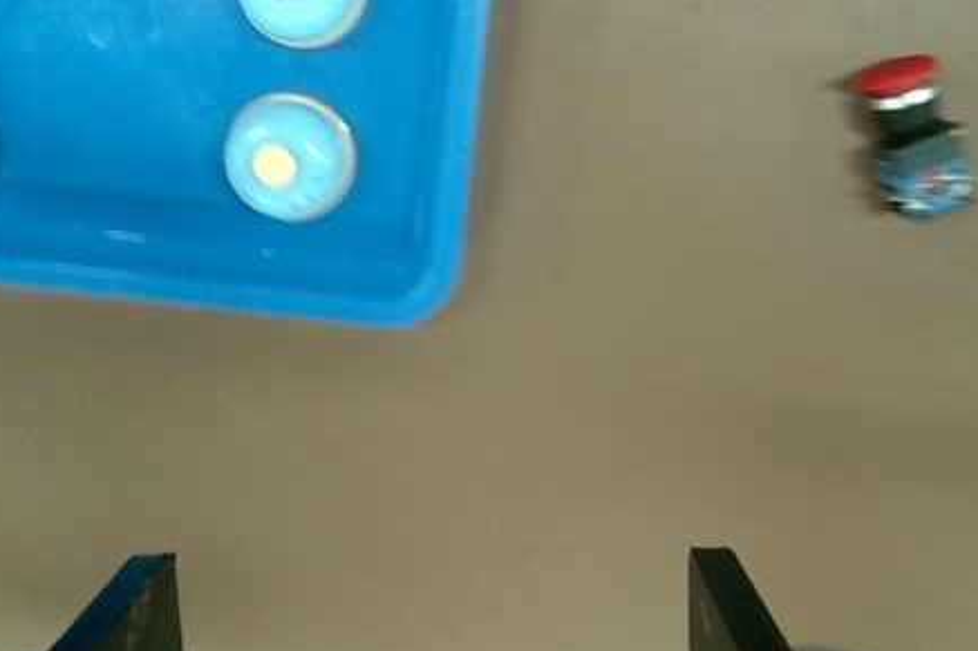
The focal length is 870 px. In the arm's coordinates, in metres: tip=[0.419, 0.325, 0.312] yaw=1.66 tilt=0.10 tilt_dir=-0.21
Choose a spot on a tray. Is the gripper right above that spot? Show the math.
Tray: at (108, 3)
Where the gripper would land: (482, 240)
Error right in the picture ≈ -0.190 m
Error up in the picture ≈ 0.125 m
Picture right, in the arm's axes = (cos(yaw), sin(yaw)) = (cos(1.66), sin(1.66)) = (-0.089, 0.996)
Picture up, in the arm's axes = (-sin(yaw), cos(yaw)) = (-0.996, -0.089)
Move = error right × picture right + error up × picture up = -0.190 × (-0.089, 0.996) + 0.125 × (-0.996, -0.089) = (-0.108, -0.200) m
Goal = tip + move = (0.419, 0.325) + (-0.108, -0.200) = (0.311, 0.125) m
Length of the move = √((-0.108)² + (-0.200)²) = 0.227 m
Lined up (within 0.02 m)? 0.227 ≥ 0.02, so no
